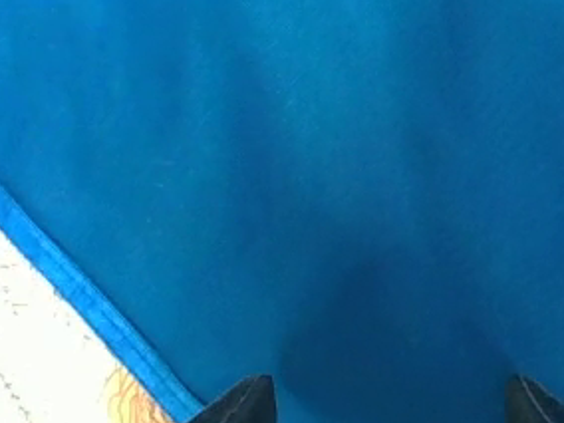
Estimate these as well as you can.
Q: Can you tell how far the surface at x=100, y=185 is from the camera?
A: 17.1 cm.
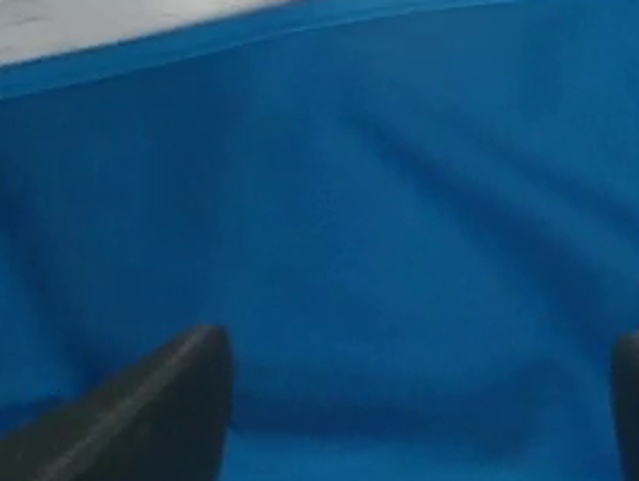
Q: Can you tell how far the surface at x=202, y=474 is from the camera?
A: 13.8 cm.
